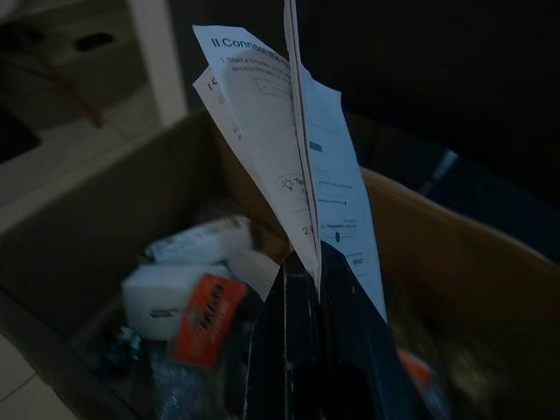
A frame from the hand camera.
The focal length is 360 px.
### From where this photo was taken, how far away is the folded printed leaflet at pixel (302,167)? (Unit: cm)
around 10.5 cm

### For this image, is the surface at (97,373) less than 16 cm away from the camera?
no

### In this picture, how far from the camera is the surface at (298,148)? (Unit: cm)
around 11.1 cm

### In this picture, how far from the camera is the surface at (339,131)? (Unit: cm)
around 16.5 cm

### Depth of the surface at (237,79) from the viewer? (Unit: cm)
around 11.7 cm

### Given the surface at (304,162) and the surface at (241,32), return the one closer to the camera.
the surface at (304,162)

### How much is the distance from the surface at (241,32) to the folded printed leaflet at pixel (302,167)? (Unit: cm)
around 6.1 cm

